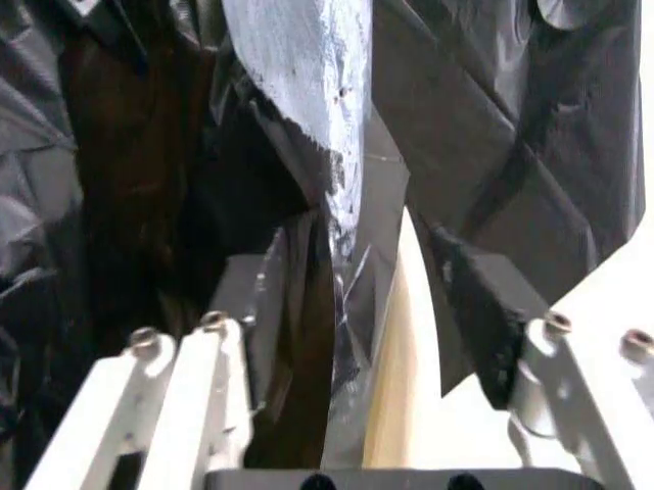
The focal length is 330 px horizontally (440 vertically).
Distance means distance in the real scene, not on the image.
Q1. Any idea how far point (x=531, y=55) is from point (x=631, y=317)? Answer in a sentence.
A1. My estimate is 21.3 cm.

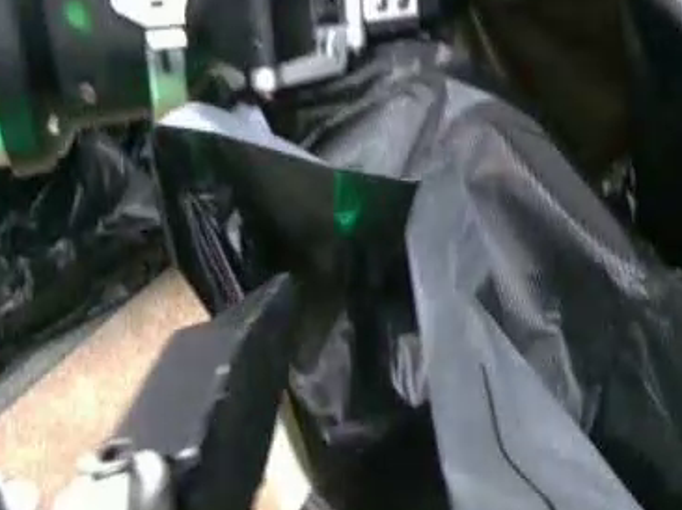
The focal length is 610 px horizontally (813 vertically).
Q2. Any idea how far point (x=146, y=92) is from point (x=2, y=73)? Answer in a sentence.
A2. My estimate is 4.5 cm.

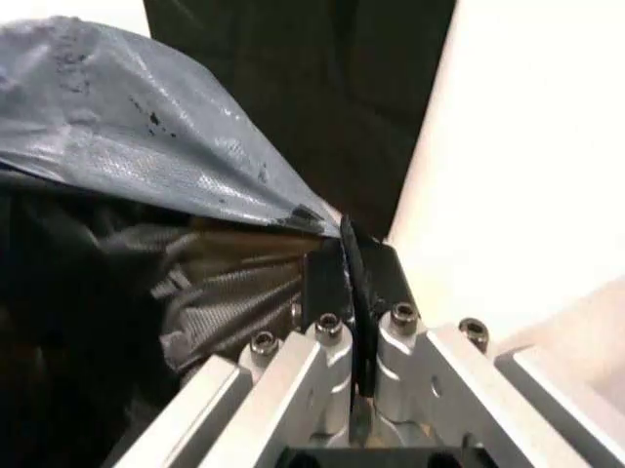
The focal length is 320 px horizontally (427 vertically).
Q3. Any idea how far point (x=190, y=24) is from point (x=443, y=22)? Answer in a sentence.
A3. My estimate is 25.1 cm.

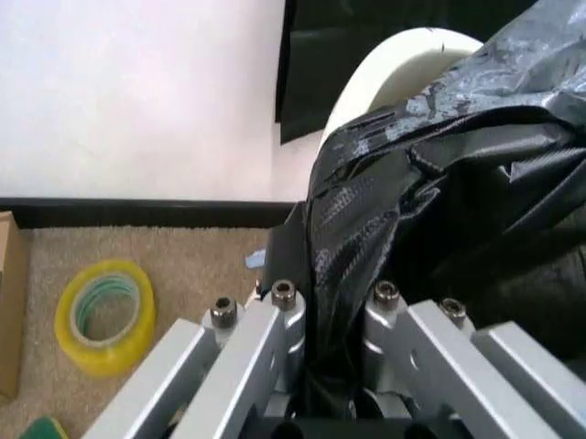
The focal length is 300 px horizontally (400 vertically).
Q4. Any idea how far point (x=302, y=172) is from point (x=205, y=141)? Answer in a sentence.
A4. My estimate is 17.0 cm.

